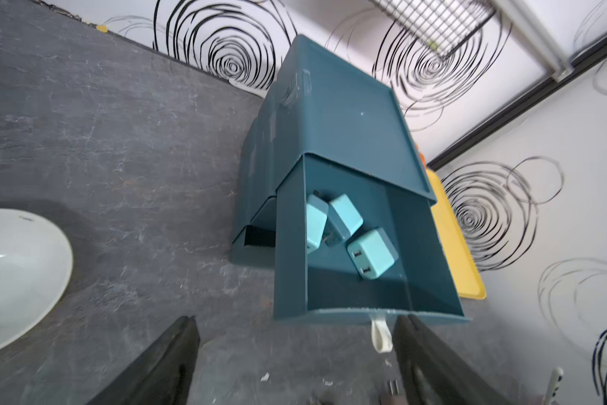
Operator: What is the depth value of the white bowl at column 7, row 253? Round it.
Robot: 24 cm
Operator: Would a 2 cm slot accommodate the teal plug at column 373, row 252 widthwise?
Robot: no
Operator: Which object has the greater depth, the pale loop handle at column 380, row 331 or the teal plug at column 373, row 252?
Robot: the teal plug
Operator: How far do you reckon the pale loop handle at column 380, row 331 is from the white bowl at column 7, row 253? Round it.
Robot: 36 cm
